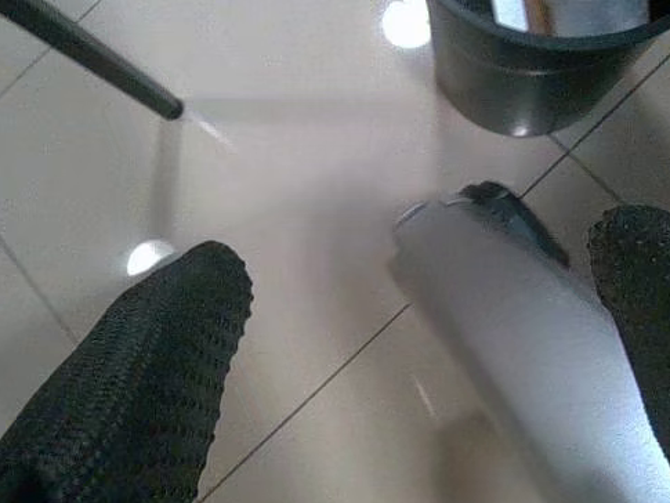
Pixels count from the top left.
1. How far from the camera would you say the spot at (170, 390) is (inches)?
Its depth is about 2.8 in.
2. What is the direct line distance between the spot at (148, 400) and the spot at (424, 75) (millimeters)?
About 627 mm apart.
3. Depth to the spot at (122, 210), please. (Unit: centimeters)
About 70.4 cm.
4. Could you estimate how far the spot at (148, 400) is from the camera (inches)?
Roughly 2.7 in.
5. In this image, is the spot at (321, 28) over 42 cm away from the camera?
Yep.
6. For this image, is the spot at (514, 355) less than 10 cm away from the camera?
Nope.
